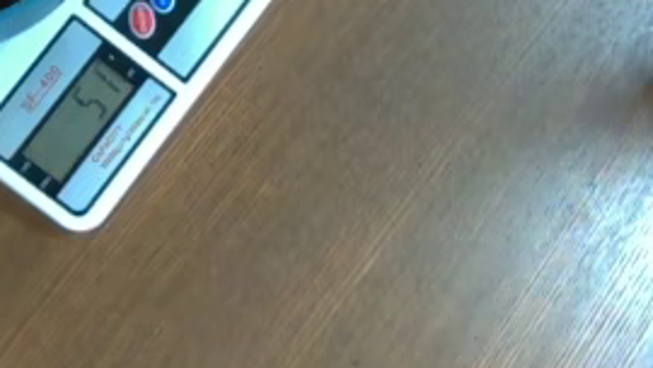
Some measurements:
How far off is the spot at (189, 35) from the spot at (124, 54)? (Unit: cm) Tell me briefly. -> Approximately 3.0 cm.
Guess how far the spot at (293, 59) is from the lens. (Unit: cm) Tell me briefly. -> Approximately 36.3 cm.
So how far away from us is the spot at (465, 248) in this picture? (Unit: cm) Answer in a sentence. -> The camera is 36.5 cm from the spot at (465, 248).
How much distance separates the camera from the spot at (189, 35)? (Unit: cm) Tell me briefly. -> Somewhere near 33.7 cm.
